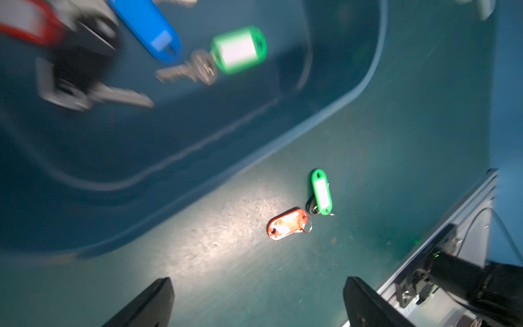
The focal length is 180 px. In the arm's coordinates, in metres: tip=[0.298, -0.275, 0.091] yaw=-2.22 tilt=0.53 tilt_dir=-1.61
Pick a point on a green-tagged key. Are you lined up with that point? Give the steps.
Green-tagged key: at (238, 48)
Going straight down, the gripper lands at: (221, 216)
Gap right in the image ≈ 0.016 m
Gap up in the image ≈ 0.129 m
Image right, in the arm's axes = (cos(yaw), sin(yaw)) = (cos(-2.22), sin(-2.22)) = (-0.605, -0.797)
Image up, in the arm's axes = (-sin(yaw), cos(yaw)) = (0.797, -0.605)
Move = gap right × image right + gap up × image up = 0.016 × (-0.605, -0.797) + 0.129 × (0.797, -0.605) = (0.093, -0.091) m
Goal = tip + move = (0.298, -0.275) + (0.093, -0.091) = (0.391, -0.366) m
Length of the move = √(0.093² + (-0.091)²) = 0.130 m
Lined up (within 0.02 m)? 0.130 ≥ 0.02, so no
